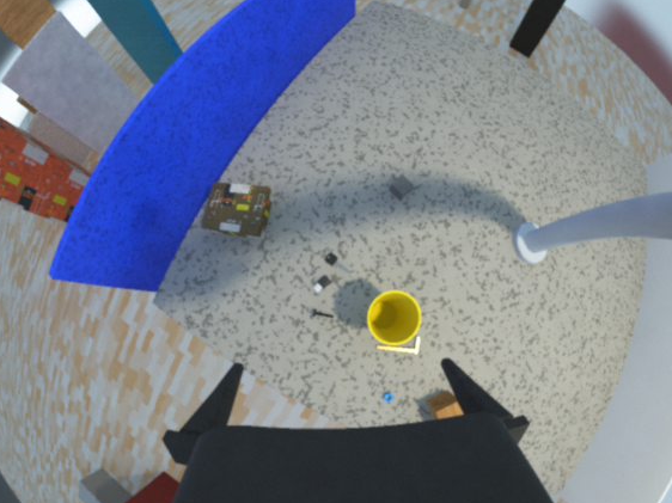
By my estimate, the box located at [238, 209] is 51 cm from the camera.
The image puts the spot at pixel [395, 284] at a depth of 51 cm.
The camera is separated from the spot at pixel [156, 356] by 113 cm.
Looking through the camera, the cup located at [393, 318] is about 50 cm away.
Seen from the camera, the hex key located at [402, 349] lies at a depth of 48 cm.
The block located at [444, 405] is at a depth of 42 cm.
When the spot at pixel [72, 447] and the spot at pixel [108, 252] are compared by camera distance, the farther is the spot at pixel [72, 447].
